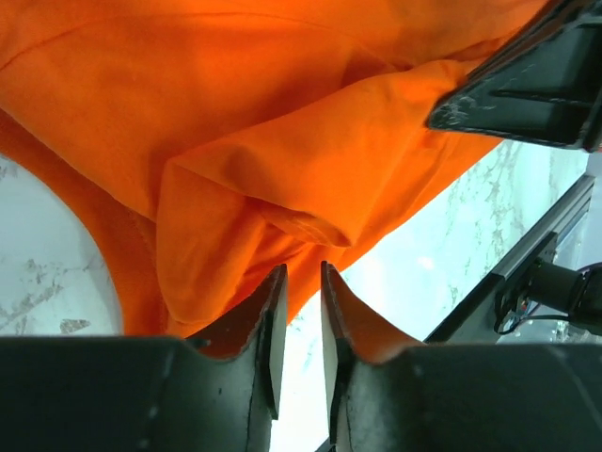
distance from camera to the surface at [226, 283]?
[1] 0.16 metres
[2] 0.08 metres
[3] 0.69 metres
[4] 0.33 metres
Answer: 1
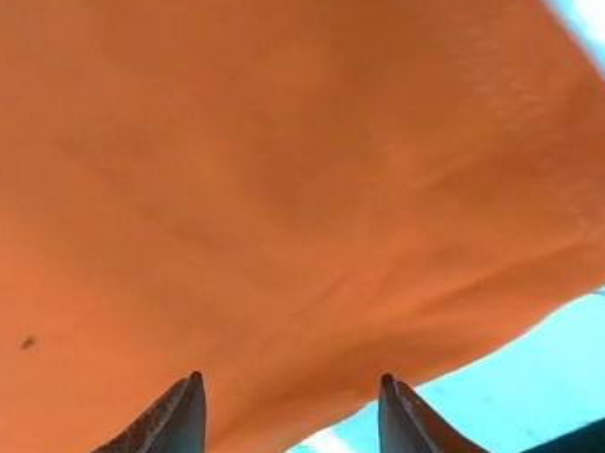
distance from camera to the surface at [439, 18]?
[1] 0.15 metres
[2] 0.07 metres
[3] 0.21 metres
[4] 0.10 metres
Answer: 1
